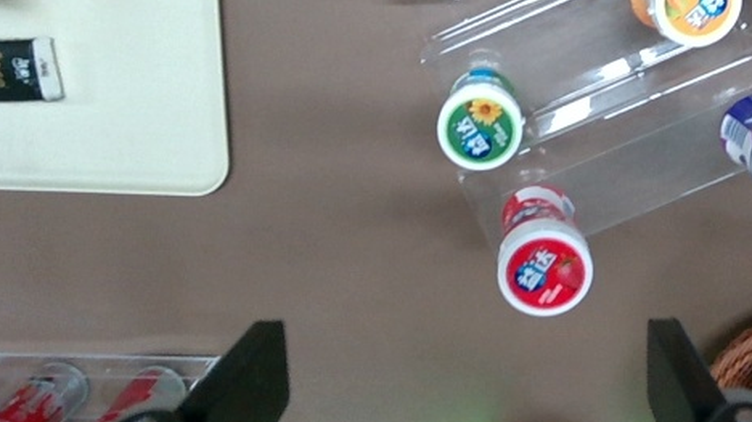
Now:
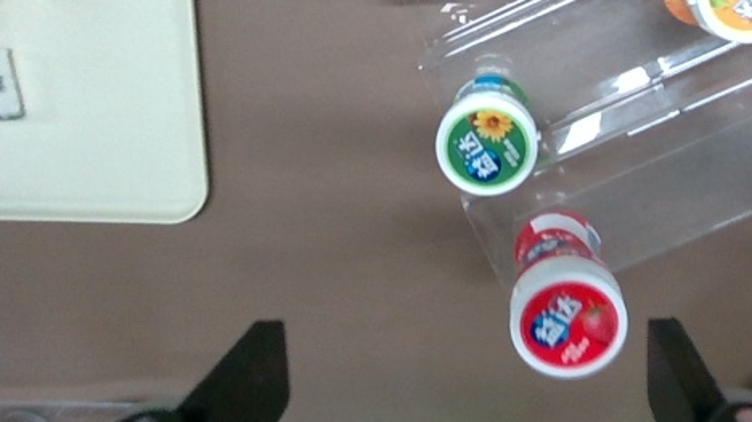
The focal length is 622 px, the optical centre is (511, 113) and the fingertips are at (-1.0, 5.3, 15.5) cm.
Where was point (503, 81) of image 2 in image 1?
[494, 73]
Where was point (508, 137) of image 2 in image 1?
[498, 121]
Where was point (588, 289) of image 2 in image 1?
[563, 247]
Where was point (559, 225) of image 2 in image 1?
[540, 195]
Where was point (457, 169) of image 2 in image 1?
[454, 148]
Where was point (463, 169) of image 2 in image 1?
[460, 148]
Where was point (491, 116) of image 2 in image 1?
[484, 104]
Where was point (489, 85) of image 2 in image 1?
[481, 78]
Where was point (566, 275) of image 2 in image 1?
[544, 235]
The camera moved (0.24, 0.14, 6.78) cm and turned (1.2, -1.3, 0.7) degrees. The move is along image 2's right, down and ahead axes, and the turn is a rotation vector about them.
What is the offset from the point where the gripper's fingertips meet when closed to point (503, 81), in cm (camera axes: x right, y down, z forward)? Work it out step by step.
Match in image 1: (494, 73)
Lens distortion: small
Corrected for the turn = (494, 73) rotated by (-1.2, 1.3, -0.7) degrees = (508, 86)
Parallax in x = 508 - 503 = 5 px, too small to triangulate
Estimated depth ≈ 39.4 cm
Right of the camera = (x - centre x) · depth / focal length = (503 - 511) · 39.4 / 622 = -0.5 cm
Down from the camera = (y - centre y) · depth / focal length = (81 - 113) · 39.4 / 622 = -2.0 cm
Offset = (right, down, depth) - fingertips = (-0.5, -2.0, 39.4) - (-1.0, 5.3, 15.5) = (0.5, -7.3, 23.9) cm
Is that point where the fingertips would close? no
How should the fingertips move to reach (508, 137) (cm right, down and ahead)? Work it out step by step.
Match in image 1: (498, 121)
Lens distortion: small
Corrected for the turn = (498, 121) rotated by (-1.2, 1.3, -0.7) degrees = (512, 134)
Parallax in x = 512 - 508 = 4 px, too small to triangulate
Estimated depth ≈ 33.0 cm
Right of the camera = (x - centre x) · depth / focal length = (508 - 511) · 33.0 / 622 = -0.2 cm
Down from the camera = (y - centre y) · depth / focal length = (137 - 113) · 33.0 / 622 = 1.3 cm
Offset = (right, down, depth) - fingertips = (-0.2, 1.3, 33.0) - (-1.0, 5.3, 15.5) = (0.8, -4.0, 17.5) cm
Is that point where the fingertips would close? no
